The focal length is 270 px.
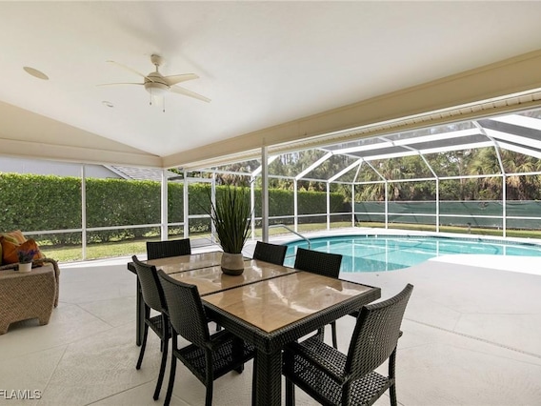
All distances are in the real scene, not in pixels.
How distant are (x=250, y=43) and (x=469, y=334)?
358cm

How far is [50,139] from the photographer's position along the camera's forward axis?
19.4ft

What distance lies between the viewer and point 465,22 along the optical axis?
2.02m

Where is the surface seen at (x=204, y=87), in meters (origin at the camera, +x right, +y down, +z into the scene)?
(-0.86, -1.52, 3.64)

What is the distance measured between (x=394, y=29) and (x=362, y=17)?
30cm

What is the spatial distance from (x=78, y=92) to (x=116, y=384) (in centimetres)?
430

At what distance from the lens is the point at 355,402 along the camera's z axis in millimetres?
1321

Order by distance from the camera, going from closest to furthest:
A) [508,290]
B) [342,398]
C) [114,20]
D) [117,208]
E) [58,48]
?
1. [342,398]
2. [114,20]
3. [58,48]
4. [508,290]
5. [117,208]

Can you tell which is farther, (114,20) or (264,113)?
(264,113)

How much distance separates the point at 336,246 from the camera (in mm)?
8996

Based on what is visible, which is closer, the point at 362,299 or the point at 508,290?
the point at 362,299

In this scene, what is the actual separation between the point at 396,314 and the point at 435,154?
10895mm

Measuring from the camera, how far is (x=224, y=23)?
2.43 m

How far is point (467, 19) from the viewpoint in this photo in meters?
1.99

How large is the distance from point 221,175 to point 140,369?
7048mm

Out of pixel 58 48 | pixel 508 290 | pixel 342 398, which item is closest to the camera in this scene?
pixel 342 398

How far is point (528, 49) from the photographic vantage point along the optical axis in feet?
7.29

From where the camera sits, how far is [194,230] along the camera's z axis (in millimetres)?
8733

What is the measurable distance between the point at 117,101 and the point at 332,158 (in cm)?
660

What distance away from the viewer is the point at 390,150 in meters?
7.72

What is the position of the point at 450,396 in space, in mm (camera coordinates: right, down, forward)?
(1252, 1341, 1854)

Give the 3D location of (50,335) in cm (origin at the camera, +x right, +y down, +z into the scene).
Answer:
(-224, 135, 287)
